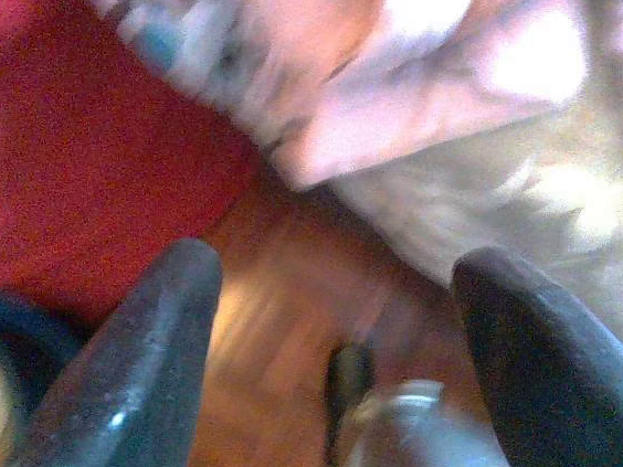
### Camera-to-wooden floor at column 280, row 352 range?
25.6 inches

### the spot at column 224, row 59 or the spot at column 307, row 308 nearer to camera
The spot at column 224, row 59

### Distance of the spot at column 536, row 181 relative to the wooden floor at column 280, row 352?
18.5 inches

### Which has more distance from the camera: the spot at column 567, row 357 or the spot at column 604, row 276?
The spot at column 604, row 276

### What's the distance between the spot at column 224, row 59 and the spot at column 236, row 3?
1.7 inches

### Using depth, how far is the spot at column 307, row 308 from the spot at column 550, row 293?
23.3 inches

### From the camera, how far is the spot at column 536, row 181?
10.6 inches

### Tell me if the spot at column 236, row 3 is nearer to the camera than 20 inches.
Yep

